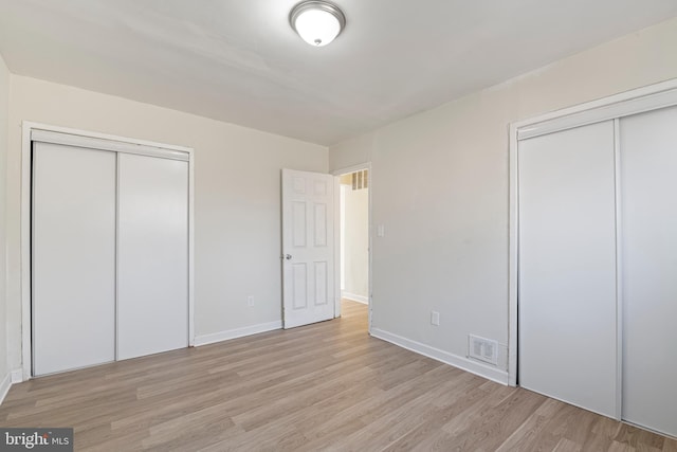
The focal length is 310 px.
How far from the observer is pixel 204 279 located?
11.1 ft

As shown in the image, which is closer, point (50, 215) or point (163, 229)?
point (50, 215)

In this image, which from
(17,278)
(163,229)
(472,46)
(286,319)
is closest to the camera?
(472,46)

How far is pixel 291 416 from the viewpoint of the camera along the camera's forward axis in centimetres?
204

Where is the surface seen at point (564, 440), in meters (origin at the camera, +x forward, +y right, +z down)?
(1.80, 1.31, 1.24)

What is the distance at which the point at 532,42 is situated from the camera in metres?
2.00

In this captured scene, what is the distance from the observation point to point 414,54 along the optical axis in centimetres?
214

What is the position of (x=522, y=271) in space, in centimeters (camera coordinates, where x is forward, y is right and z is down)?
(244, 144, 36)

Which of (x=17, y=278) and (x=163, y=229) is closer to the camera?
(x=17, y=278)

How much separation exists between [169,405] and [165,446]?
1.52ft

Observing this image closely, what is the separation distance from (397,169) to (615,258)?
1998 mm

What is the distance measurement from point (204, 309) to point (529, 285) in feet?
10.2

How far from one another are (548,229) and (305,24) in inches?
84.9

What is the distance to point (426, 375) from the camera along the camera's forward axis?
265cm

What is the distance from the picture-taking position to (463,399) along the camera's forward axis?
7.41ft

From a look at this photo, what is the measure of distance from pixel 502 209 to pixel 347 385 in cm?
189

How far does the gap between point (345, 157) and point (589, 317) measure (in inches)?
119

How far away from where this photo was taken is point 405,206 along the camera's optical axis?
3.33 metres

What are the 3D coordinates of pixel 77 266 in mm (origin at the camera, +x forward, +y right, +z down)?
(2719, -2275, 351)

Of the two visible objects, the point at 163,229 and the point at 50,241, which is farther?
the point at 163,229

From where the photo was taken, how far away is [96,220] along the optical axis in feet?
9.21

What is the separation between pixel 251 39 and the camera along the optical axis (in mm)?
1971

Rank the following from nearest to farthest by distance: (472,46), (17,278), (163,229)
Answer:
(472,46) → (17,278) → (163,229)
